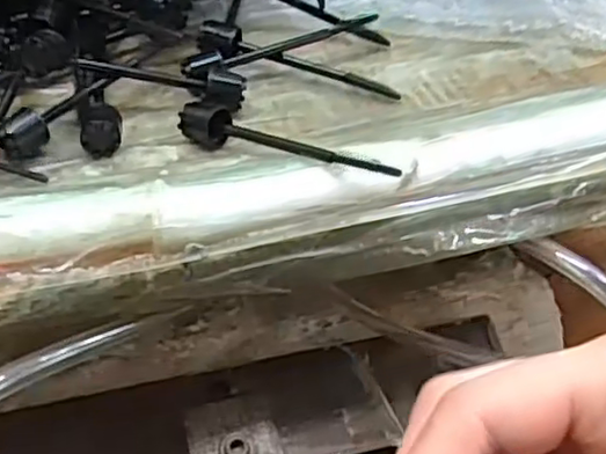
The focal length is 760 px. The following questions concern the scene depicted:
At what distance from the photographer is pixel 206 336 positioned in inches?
12.99

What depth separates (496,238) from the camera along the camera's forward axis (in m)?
0.278

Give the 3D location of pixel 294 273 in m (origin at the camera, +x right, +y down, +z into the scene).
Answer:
(-0.003, 0.016, 0.256)

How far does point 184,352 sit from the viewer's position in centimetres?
32.5

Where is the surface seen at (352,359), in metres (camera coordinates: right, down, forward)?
(0.021, 0.056, 0.320)

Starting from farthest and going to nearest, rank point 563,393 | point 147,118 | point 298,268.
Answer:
point 147,118 > point 298,268 > point 563,393

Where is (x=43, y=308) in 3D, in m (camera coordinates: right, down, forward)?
(-0.078, 0.025, 0.226)

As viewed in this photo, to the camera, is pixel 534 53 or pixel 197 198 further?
pixel 534 53

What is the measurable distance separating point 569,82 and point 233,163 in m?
0.162

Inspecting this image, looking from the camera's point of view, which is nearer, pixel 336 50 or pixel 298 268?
pixel 298 268

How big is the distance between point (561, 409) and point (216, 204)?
123 mm

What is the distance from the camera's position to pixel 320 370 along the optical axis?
1.037 feet

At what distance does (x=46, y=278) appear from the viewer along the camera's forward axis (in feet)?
0.733

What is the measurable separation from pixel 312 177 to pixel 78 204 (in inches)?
3.01

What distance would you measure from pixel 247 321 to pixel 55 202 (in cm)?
13.1

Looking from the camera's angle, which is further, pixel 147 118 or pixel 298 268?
pixel 147 118

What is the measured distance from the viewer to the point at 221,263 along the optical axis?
0.795ft

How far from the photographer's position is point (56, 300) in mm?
226

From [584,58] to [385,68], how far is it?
0.092m

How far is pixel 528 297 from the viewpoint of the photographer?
0.368m

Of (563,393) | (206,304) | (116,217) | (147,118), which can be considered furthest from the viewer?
(206,304)

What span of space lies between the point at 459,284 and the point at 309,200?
5.54 inches

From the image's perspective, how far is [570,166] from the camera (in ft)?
0.923
